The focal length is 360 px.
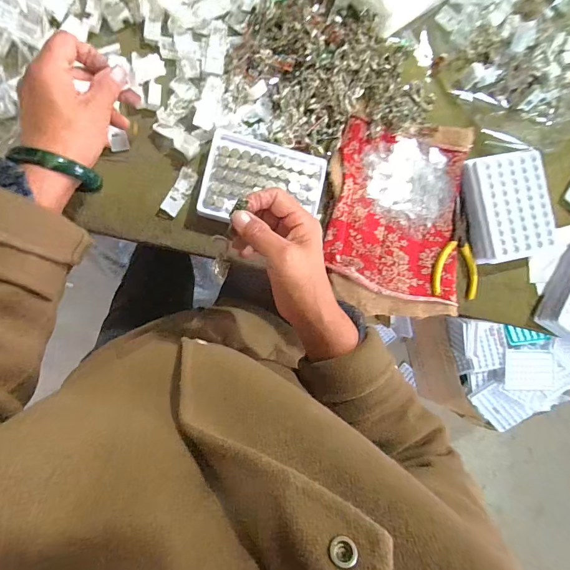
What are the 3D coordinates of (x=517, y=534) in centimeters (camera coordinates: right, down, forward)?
(79.0, 84.9, 121.5)

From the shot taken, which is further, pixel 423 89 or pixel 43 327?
pixel 423 89

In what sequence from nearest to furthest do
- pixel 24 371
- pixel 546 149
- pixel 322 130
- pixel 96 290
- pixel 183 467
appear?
1. pixel 183 467
2. pixel 24 371
3. pixel 322 130
4. pixel 546 149
5. pixel 96 290

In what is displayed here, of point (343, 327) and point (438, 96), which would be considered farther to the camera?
point (438, 96)

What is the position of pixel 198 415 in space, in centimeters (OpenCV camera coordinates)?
(-6.0, 9.0, 24.8)

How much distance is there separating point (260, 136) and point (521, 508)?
1.455 meters

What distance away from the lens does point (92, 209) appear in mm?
401

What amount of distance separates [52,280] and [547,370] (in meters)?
1.005

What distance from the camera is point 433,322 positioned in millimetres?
936

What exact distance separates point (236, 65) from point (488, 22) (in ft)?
1.036

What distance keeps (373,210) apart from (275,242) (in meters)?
0.182

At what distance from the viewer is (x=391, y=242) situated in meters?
0.430

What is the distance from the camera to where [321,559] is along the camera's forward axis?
5.58 inches

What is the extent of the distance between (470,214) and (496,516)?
1.299m

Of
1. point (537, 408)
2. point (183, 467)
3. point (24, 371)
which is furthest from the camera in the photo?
point (537, 408)

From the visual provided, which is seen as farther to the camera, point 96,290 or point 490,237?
point 96,290

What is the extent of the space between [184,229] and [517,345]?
82.3cm

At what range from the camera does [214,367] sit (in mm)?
277

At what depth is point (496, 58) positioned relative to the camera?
0.449 m

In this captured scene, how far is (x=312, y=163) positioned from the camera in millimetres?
410

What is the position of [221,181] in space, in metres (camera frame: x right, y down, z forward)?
(-0.070, -0.114, 0.393)

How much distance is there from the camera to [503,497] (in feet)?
4.012

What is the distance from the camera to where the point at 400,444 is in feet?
1.065
